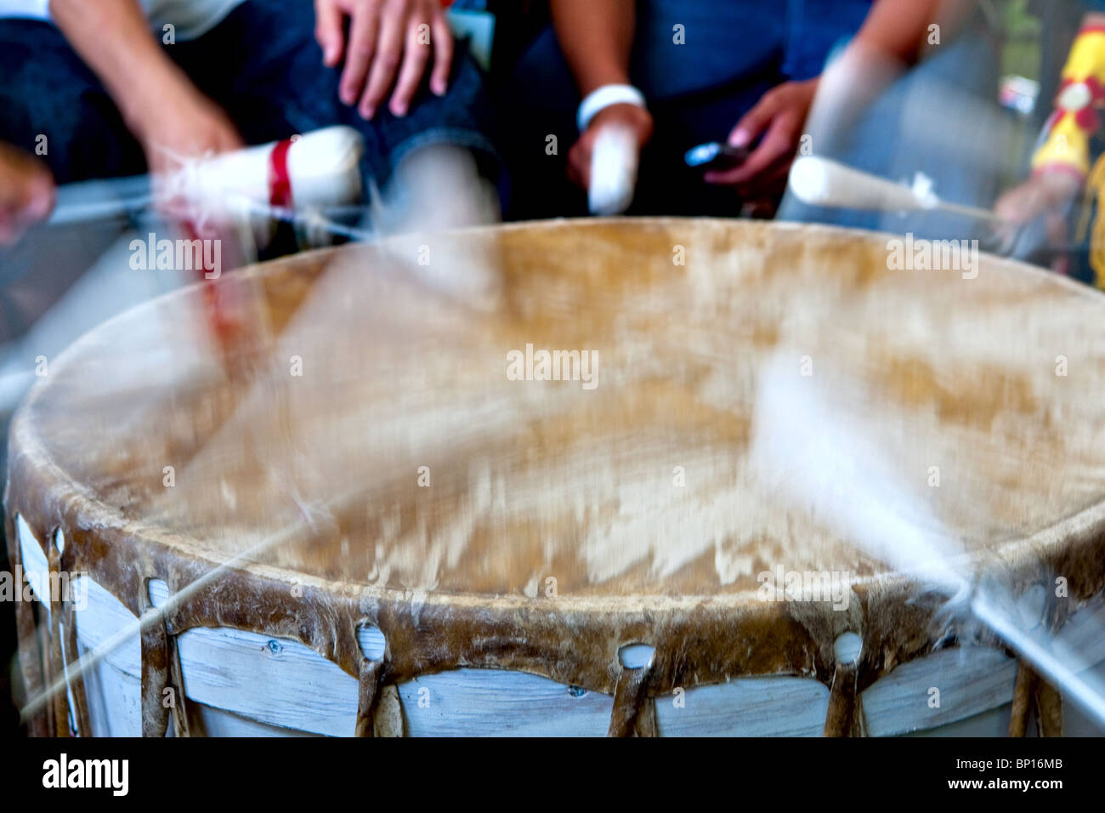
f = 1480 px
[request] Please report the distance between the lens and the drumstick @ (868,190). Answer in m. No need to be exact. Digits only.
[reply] 1.3
